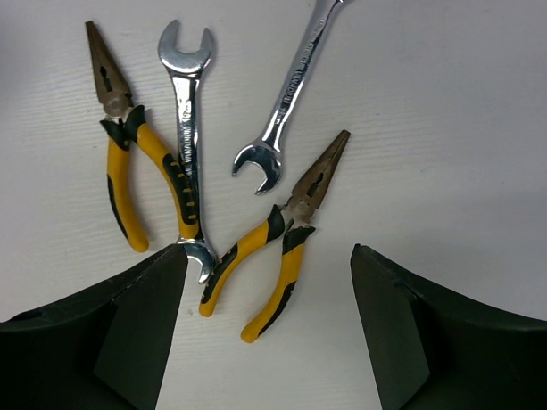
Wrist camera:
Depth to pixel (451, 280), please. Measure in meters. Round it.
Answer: 0.25 m
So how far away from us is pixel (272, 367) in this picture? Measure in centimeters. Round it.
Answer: 27 cm
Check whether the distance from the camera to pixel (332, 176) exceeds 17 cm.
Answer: yes
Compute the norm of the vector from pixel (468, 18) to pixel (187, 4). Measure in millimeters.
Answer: 185 mm
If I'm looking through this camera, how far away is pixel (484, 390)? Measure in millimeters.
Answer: 60 mm
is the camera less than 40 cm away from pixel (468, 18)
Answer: yes
